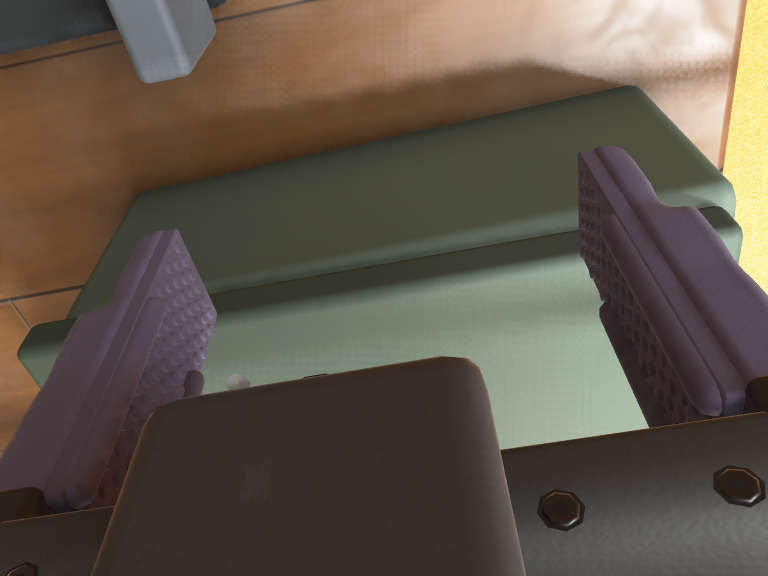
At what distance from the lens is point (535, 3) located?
31.9cm

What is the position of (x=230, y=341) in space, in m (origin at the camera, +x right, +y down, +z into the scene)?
(-0.064, 0.022, 0.266)

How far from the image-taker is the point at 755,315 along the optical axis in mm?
94

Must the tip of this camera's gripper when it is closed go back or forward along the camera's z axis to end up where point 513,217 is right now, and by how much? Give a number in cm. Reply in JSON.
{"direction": "forward", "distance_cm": 11.2}

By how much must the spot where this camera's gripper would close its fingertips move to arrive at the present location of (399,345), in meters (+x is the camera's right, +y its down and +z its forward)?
(0.007, 0.036, 0.112)

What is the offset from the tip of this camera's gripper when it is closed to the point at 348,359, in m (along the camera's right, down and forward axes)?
(-0.015, 0.043, 0.116)

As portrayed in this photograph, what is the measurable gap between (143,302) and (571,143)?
0.778ft

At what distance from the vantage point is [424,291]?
9.96 inches

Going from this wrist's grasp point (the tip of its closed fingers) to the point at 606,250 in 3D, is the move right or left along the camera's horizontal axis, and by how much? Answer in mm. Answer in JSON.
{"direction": "right", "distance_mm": 46}

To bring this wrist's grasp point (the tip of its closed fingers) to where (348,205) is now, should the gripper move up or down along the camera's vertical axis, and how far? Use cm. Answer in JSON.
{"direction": "up", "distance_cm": 2.8}

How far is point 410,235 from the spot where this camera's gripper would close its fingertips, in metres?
0.120

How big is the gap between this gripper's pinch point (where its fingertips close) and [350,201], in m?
0.158

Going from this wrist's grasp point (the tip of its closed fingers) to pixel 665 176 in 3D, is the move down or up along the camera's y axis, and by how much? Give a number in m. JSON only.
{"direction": "up", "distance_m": 0.035}

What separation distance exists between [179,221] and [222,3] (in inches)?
4.32

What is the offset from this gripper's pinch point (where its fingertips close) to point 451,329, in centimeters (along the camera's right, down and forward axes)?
(2.8, 2.9, 10.7)

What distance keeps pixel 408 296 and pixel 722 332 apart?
0.545ft

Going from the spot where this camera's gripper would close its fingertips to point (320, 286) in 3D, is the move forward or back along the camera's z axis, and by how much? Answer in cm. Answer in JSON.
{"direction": "forward", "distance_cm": 10.5}

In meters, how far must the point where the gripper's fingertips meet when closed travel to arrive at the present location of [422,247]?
0.114

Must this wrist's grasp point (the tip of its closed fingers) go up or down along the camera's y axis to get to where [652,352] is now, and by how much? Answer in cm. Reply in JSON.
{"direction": "down", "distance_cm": 2.3}

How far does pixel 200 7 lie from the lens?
27.7cm
